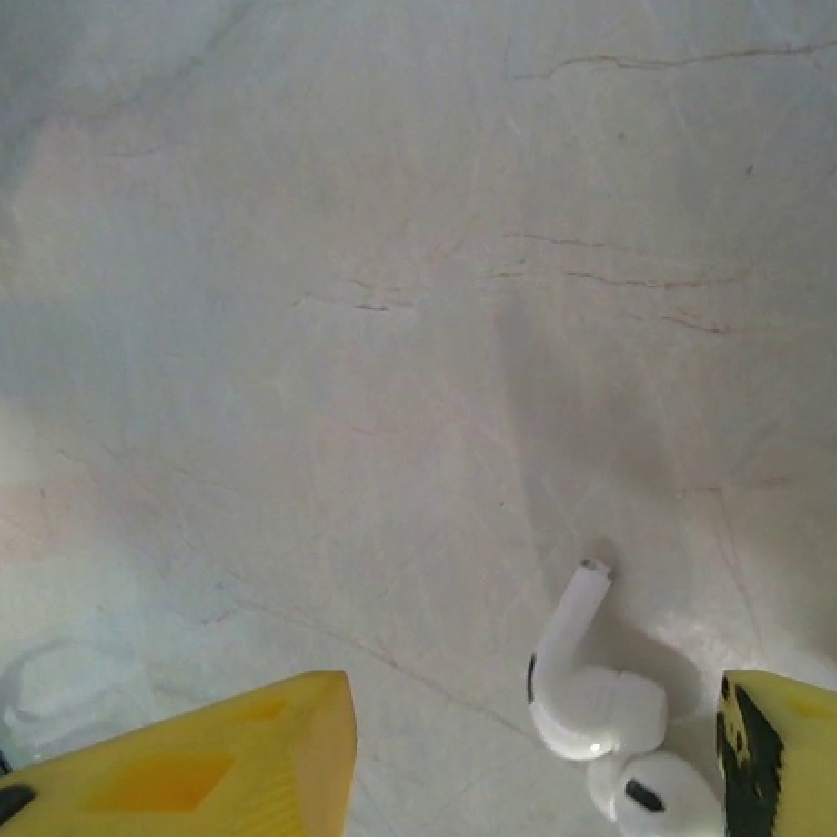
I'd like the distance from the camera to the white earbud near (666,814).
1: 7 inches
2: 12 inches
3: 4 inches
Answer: 3
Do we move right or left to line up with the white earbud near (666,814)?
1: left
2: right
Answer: 2
